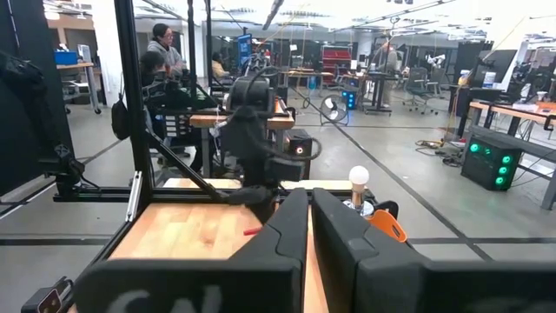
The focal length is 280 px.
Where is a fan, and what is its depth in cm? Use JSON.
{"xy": [333, 105], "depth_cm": 546.0}
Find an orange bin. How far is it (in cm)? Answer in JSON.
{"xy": [383, 221], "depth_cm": 72.9}
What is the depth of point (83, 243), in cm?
203.3
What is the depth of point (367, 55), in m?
5.251
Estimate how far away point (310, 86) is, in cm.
532.6
